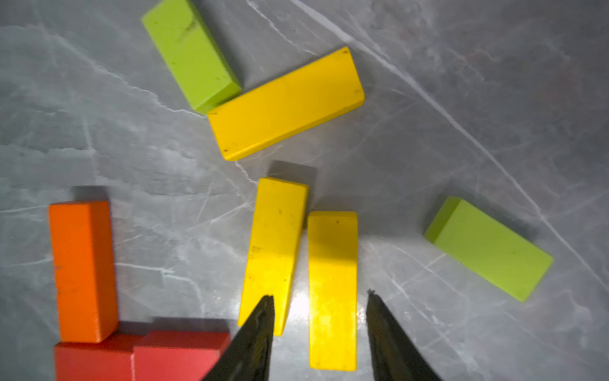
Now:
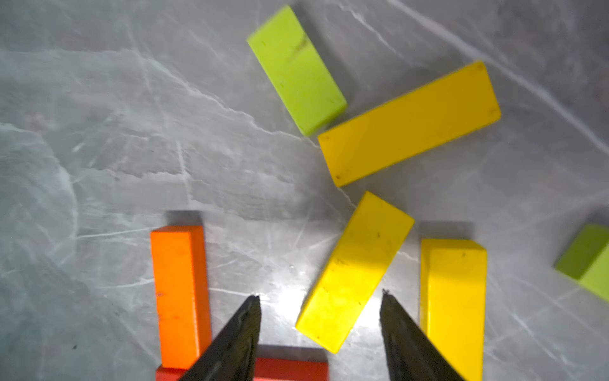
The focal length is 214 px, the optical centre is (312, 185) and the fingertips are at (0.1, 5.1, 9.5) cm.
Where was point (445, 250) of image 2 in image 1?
[321, 217]
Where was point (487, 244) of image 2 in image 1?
[367, 215]
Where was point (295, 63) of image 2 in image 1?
[185, 42]
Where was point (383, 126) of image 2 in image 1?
[265, 104]
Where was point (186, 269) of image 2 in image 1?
[84, 243]
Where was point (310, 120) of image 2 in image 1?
[200, 97]
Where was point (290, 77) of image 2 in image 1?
[181, 56]
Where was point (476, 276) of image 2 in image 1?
[349, 242]
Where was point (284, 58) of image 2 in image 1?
[175, 37]
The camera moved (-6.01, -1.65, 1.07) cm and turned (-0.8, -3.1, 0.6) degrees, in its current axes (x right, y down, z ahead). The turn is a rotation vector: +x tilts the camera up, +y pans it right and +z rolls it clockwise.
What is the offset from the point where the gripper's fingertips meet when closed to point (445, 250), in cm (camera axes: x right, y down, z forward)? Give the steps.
In image 1: (321, 217)
Lens distortion: small
Corrected for the turn = (321, 217) rotated by (0.8, 3.1, -0.6) degrees = (333, 214)
Disparity in x = 333 - 445 = -112 px
Pixels from centre = 333 - 312 = 21 px
Depth = (focal length * move right - pixels from centre * move ahead) / disparity = (214 * (-6.01) - 21 * 1.07) / (-112) = (-1286.14 - 22.47) / (-112) = -1308.61 / (-112) = 11.7 cm
Right of the camera: about 7.2 cm
Down from the camera: about 3.3 cm
Offset = (right, down, depth) - fingertips = (7.2, 3.3, 11.7) - (0.1, 5.1, 9.5) = (7.1, -1.8, 2.2) cm
Between the fingers? no
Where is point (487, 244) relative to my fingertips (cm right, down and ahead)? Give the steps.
In image 1: (367, 215)
Lens distortion: small
Corrected for the turn = (367, 215) rotated by (0.8, 3.1, -0.6) degrees = (380, 212)
Disparity in x = 380 - 487 = -107 px
Pixels from centre = 380 - 312 = 68 px
Depth = (focal length * move right - pixels from centre * move ahead) / disparity = (214 * (-6.01) - 68 * 1.07) / (-107) = (-1286.14 - 72.76) / (-107) = -1358.9 / (-107) = 12.7 cm
Right of the camera: about 10.4 cm
Down from the camera: about 3.3 cm
Offset = (right, down, depth) - fingertips = (10.4, 3.3, 12.7) - (0.1, 5.1, 9.5) = (10.3, -1.8, 3.2) cm
Between the fingers? no
